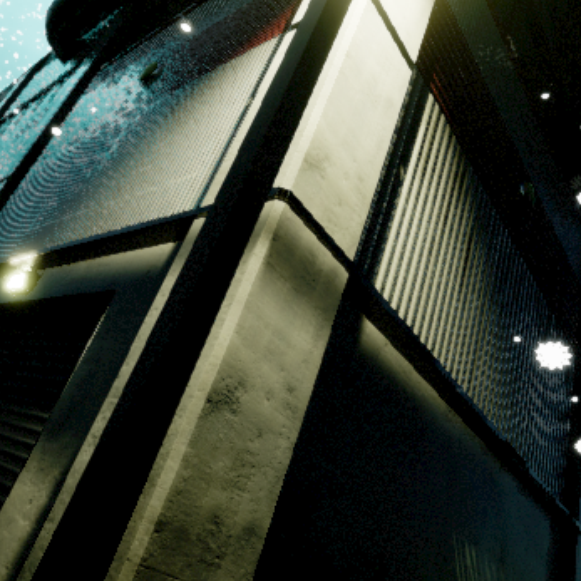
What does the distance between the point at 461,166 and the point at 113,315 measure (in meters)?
4.64

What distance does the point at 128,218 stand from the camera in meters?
5.83

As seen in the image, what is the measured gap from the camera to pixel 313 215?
13.4 feet

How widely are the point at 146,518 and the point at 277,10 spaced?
619cm

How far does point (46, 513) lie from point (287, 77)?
3.34 m

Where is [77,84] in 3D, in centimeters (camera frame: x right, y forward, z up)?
(-468, 1128, 451)

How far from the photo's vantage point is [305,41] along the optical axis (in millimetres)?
3125

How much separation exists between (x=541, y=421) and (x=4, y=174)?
1078 centimetres

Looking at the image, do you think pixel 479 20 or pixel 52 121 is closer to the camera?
pixel 479 20

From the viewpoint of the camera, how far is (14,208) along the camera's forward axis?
926 cm

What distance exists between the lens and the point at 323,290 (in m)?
4.12

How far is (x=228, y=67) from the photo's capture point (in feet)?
21.8

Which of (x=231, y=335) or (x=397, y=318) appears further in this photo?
(x=397, y=318)

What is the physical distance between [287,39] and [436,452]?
4.55 meters

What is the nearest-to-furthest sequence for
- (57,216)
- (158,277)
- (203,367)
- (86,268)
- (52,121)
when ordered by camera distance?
(203,367) → (158,277) → (86,268) → (57,216) → (52,121)

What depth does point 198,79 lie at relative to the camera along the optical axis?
7.09 m

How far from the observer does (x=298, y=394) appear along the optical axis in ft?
12.5

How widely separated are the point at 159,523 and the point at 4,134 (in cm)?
1561

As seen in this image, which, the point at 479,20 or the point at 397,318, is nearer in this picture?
the point at 397,318

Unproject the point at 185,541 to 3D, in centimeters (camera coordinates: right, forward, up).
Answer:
(-60, 296, -140)

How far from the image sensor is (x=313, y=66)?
3.12 meters

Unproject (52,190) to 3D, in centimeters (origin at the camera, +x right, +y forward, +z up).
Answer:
(-390, 839, 164)

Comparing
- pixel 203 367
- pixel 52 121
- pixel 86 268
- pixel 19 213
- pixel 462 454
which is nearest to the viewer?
pixel 203 367
